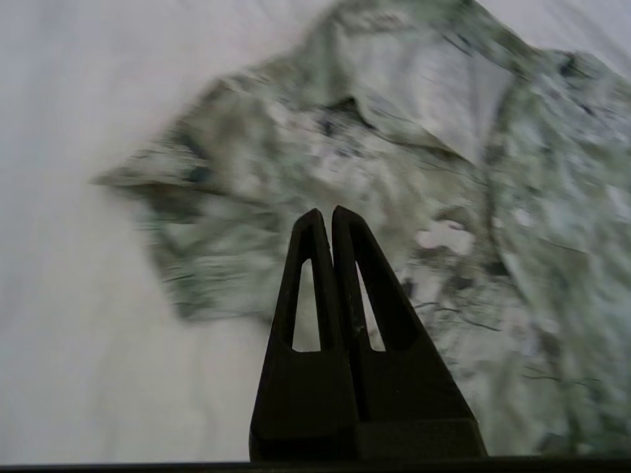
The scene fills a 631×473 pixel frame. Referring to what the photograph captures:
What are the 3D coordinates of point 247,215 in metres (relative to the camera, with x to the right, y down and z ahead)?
(-0.057, -0.018, 0.353)

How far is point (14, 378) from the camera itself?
0.858ft

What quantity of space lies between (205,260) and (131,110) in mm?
169

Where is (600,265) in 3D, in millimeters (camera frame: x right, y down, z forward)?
(272, 28, 421)

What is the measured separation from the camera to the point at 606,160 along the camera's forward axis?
48.3 centimetres

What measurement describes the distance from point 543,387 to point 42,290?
39.5 centimetres

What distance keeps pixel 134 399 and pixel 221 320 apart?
0.078 metres

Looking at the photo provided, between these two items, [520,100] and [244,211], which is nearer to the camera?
[244,211]

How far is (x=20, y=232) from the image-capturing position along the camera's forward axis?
30.1cm

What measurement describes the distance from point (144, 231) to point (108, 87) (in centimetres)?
15.9

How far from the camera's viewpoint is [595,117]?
0.505 meters

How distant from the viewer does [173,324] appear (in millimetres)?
303

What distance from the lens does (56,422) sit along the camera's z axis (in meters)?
0.259

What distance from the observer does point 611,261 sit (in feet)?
1.399

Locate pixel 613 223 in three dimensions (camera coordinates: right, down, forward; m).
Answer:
(0.301, -0.014, 0.447)

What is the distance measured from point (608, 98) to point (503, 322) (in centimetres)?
33.2

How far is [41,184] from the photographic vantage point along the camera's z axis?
0.323m

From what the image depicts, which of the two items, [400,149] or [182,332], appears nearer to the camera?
[182,332]

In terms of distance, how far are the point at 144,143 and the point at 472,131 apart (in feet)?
1.102

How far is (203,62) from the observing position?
0.428 metres

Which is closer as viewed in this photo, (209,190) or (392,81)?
(209,190)
